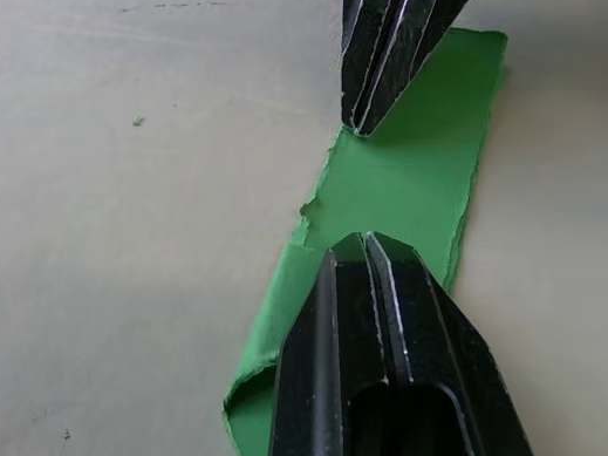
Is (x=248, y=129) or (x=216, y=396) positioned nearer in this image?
(x=216, y=396)

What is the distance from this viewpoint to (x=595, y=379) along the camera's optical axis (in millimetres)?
91

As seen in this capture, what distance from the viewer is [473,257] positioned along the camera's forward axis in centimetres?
10.4

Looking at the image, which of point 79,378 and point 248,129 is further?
point 248,129

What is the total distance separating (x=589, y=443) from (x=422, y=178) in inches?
2.59

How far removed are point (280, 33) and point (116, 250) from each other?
0.266 feet

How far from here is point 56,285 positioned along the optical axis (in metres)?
0.105

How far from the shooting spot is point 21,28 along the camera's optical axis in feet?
0.482

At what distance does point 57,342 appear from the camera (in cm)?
9.9

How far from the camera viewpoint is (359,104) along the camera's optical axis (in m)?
0.117

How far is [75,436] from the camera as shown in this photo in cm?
9.0

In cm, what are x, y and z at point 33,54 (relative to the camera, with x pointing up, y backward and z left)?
(5.2, -14.1, 8.1)

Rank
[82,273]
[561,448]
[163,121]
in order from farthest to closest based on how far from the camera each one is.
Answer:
[163,121], [82,273], [561,448]

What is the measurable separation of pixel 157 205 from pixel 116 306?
0.026 metres

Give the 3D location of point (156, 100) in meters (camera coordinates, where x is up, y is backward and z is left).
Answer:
(0.036, -0.131, 0.041)

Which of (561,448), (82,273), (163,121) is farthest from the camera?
(163,121)

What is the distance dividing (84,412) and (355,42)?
99 millimetres

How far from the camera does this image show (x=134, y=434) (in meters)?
0.089

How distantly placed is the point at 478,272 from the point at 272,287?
0.046 meters

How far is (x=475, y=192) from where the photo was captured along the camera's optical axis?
0.365 feet

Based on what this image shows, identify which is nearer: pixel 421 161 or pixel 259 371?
pixel 259 371

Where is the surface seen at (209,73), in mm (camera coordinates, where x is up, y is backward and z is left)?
(45, -135, 28)
